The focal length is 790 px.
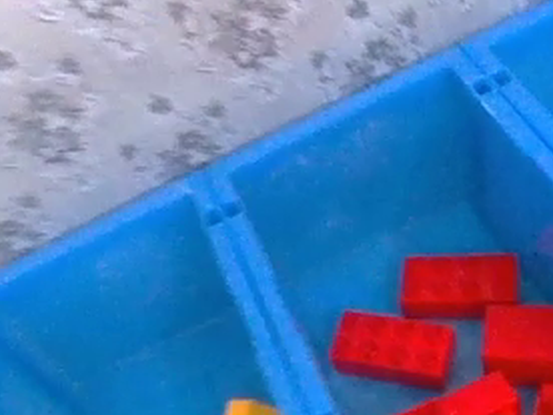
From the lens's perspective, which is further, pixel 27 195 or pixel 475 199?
pixel 475 199

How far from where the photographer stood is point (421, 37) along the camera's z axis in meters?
0.45

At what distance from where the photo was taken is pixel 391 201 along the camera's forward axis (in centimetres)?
48.3

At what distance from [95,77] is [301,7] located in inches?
4.39

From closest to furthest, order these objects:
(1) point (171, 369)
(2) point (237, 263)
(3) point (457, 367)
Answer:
(2) point (237, 263) < (3) point (457, 367) < (1) point (171, 369)

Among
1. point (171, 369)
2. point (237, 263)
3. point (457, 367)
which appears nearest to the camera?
point (237, 263)

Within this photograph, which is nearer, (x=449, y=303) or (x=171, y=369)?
(x=449, y=303)

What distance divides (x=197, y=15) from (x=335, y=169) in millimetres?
115

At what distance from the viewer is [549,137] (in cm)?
37.9

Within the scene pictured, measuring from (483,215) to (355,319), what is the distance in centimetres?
10.8

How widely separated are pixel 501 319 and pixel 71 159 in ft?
0.81

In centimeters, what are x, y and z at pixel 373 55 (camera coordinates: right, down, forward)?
(5.4, -8.4, 45.2)

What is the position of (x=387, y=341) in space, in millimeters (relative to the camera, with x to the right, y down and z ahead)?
(61, 75, 435)

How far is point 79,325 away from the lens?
459mm

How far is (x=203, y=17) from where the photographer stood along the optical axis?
1.316 feet

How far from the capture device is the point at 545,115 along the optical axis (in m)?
0.39

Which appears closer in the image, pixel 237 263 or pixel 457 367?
pixel 237 263

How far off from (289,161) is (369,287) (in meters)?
0.10

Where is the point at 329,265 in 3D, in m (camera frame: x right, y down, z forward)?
(0.033, 0.037, 0.500)

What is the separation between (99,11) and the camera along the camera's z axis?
0.38 m

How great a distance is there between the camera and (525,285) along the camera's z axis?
1.485 feet

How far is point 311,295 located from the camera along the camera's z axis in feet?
1.61

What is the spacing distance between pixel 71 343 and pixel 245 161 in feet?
0.52
